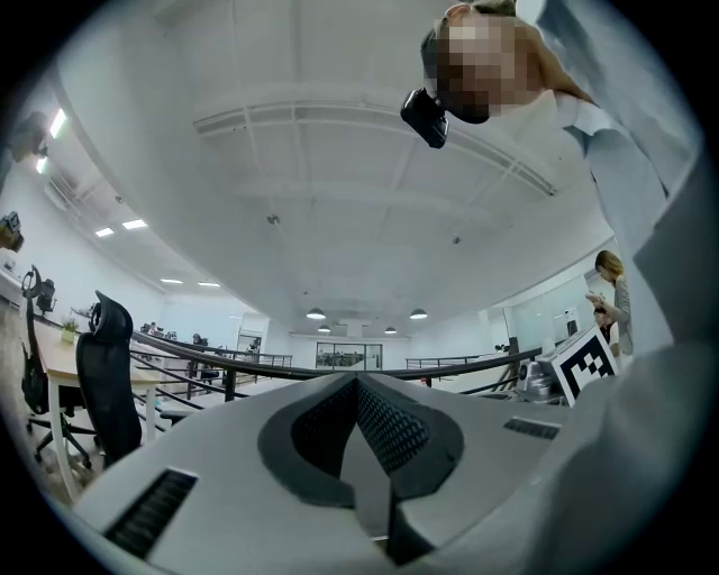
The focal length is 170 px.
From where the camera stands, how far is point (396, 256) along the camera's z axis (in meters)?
4.279

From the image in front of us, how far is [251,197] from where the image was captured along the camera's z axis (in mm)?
2541

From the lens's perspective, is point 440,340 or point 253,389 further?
point 440,340

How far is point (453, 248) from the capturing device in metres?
3.895

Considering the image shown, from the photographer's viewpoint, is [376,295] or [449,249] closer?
[449,249]

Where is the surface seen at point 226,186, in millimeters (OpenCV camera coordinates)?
(-2192, -1641, 2107)

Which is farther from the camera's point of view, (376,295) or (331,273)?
(376,295)

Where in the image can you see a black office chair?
(108,370)

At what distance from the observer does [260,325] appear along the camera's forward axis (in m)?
5.156

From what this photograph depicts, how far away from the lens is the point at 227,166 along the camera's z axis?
1929 mm

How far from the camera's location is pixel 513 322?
439.6 centimetres

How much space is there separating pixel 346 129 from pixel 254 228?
2684mm

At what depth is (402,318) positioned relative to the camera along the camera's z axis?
23.848 ft

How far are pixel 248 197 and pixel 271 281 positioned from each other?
2.458 metres

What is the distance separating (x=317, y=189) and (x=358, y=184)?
0.696m

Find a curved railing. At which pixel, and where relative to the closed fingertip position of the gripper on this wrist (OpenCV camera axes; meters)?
[225,366], offset (-0.953, 0.504, 0.828)

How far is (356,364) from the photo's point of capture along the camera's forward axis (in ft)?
20.946

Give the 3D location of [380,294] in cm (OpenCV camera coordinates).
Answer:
(73.3, 28.7, 626.7)

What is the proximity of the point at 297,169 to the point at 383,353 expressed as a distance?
21.774ft
